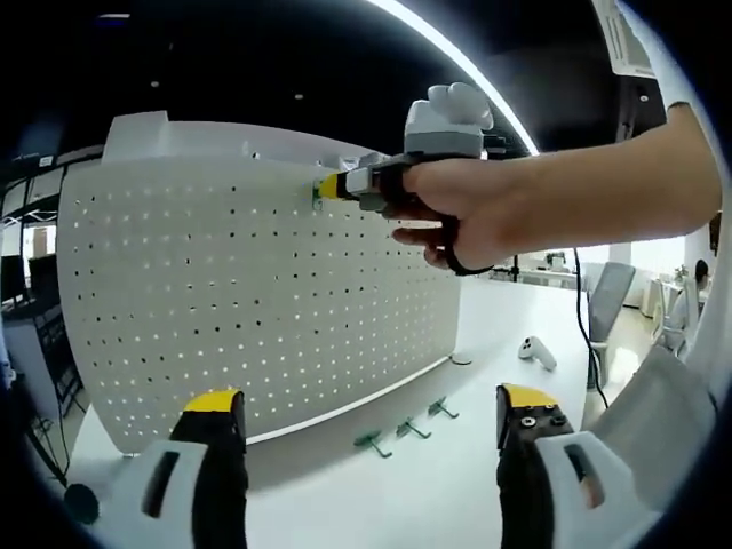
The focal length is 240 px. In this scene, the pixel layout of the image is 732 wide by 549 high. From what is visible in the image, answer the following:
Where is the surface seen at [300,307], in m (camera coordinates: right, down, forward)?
(-0.087, 0.035, 0.297)

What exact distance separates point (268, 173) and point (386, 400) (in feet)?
1.313

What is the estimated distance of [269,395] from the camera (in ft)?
0.915

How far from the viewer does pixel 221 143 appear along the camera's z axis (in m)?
2.020

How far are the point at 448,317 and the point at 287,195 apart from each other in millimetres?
427

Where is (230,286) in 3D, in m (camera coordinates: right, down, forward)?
(-0.154, 0.008, 0.238)

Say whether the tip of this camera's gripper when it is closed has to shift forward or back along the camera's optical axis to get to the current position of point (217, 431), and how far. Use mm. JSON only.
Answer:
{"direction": "back", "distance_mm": 63}

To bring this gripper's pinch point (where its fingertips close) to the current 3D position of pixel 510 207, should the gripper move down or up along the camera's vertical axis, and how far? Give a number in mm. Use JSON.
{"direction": "up", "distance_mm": 93}

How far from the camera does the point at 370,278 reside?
365mm

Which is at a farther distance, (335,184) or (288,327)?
(288,327)

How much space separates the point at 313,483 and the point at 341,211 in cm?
35.6

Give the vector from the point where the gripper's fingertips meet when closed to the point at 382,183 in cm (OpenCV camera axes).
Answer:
(1.3, -12.9, 6.3)

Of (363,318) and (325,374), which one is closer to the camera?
(325,374)

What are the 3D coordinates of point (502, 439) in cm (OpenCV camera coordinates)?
(5.3, 6.3, 6.9)

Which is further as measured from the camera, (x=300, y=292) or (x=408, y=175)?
(x=300, y=292)

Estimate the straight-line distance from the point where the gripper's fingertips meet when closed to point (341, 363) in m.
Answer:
0.239

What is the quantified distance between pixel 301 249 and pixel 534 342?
0.567m

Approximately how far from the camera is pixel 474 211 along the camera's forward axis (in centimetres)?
14.3

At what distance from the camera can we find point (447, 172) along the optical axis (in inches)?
5.83

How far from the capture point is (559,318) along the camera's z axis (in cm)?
78.3

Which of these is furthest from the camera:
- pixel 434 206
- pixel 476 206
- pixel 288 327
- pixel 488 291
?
pixel 488 291

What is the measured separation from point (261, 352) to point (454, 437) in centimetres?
29.6

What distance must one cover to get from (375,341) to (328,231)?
0.631 ft

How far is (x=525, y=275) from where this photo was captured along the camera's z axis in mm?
2898

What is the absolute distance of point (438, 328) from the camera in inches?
20.00

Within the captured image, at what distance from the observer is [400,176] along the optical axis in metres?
0.180

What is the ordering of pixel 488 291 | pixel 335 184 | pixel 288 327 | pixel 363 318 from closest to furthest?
pixel 335 184, pixel 288 327, pixel 363 318, pixel 488 291
